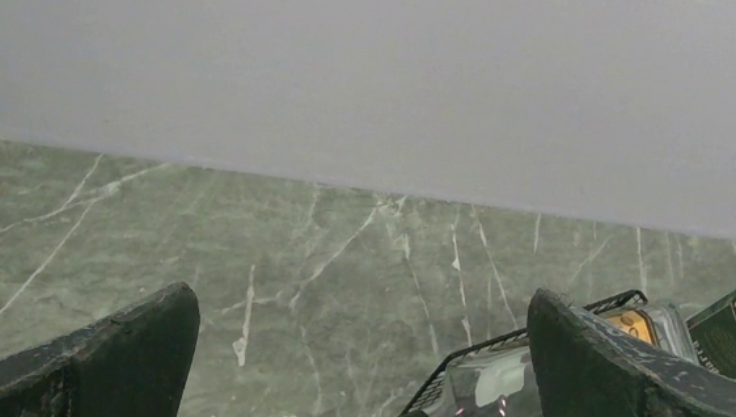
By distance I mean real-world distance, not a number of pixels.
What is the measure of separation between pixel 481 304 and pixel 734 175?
14.63 inches

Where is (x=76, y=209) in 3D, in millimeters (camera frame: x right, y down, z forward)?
(-279, 1, 548)

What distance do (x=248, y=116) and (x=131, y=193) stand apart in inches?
5.53

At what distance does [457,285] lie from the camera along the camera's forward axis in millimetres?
608

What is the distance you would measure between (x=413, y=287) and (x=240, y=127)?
244mm

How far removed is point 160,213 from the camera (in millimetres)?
569

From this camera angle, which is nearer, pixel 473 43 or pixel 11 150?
pixel 473 43

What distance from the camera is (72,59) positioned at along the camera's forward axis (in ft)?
1.719

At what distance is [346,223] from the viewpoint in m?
0.621

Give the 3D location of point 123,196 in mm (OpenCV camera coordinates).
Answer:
(-244, -12, 571)

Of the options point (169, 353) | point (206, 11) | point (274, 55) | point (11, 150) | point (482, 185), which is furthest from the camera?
point (482, 185)

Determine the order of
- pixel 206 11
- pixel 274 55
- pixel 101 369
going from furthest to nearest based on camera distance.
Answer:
1. pixel 274 55
2. pixel 206 11
3. pixel 101 369

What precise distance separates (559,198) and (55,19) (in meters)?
0.568

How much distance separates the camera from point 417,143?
0.618m

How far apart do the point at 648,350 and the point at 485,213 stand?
595 mm

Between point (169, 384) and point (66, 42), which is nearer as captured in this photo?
point (169, 384)

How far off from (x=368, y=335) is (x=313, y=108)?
9.15 inches

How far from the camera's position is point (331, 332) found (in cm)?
53.7

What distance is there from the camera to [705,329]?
57.4 cm

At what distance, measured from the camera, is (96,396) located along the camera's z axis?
97 mm

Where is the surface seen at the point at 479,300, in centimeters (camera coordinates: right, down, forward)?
(12.1, 10.0, 60.4)

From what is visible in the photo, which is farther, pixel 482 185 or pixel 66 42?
pixel 482 185

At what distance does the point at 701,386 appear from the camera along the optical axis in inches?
3.20
